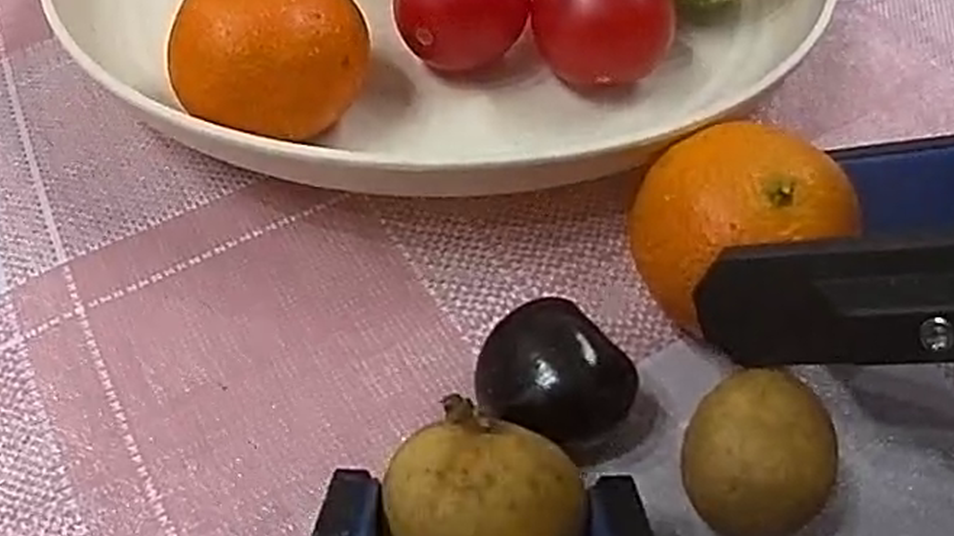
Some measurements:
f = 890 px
Counting pixel columns from the left edge, does the yellowish fruit at (760, 442) come after the middle column?
yes
If someone meant to list the yellowish fruit at (760, 442) and the dark fruit at (550, 370) from right to left but mistakenly went left to right, which would they name first, the yellowish fruit at (760, 442) or the dark fruit at (550, 370)?
the dark fruit
